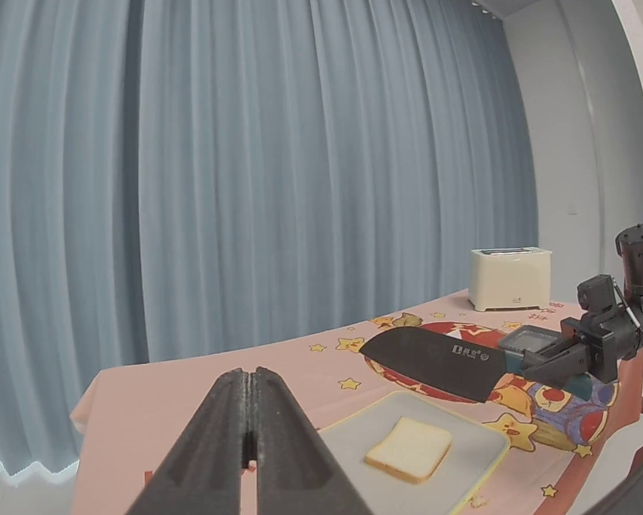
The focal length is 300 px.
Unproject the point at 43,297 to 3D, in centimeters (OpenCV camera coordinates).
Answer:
(-90.9, 16.8, 72.5)

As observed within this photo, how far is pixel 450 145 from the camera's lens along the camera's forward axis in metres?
1.772

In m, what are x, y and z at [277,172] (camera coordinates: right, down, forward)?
(-0.166, -0.338, 1.155)

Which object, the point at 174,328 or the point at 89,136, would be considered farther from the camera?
the point at 174,328

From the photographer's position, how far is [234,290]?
1.118 metres

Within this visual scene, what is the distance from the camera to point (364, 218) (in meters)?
1.410

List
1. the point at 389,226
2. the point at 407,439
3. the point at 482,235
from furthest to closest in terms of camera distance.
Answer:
the point at 482,235 > the point at 389,226 > the point at 407,439

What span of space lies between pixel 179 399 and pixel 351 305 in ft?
3.554

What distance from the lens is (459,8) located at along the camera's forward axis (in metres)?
1.913

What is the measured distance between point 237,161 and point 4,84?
3.058ft

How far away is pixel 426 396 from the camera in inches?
18.51

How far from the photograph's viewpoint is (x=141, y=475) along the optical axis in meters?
0.261

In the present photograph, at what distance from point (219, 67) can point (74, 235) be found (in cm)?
84.1

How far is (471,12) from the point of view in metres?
2.016

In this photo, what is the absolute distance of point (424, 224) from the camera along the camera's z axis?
1685mm

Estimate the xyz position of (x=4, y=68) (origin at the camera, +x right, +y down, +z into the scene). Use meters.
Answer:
(-1.052, -0.649, 0.517)

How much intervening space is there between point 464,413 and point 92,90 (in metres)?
1.288

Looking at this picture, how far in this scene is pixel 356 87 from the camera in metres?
1.327

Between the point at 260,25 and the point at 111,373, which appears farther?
the point at 260,25

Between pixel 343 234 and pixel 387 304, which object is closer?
pixel 343 234

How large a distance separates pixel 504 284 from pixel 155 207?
109.3cm

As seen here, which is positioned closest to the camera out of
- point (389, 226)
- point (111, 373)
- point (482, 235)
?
point (111, 373)

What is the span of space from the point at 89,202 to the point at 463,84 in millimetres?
2305
